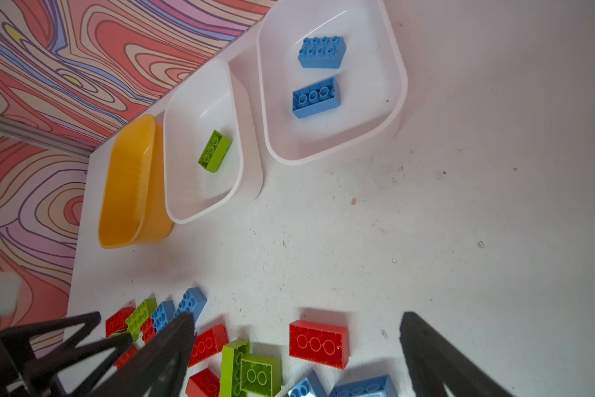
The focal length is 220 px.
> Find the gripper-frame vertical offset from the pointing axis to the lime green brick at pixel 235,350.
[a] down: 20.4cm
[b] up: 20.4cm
[a] down: 20.4cm
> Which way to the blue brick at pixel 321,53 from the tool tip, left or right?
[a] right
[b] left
[a] right
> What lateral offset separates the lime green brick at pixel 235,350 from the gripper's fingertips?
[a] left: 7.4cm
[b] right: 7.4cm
[a] left: 7.4cm
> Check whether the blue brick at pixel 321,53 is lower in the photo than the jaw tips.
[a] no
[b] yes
[a] no
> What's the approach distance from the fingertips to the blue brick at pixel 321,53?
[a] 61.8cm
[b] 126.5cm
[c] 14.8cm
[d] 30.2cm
[d] 30.2cm
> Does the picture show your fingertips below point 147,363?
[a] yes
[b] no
[b] no
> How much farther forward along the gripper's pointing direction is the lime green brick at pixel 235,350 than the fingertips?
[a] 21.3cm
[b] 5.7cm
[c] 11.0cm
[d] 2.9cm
[c] 11.0cm
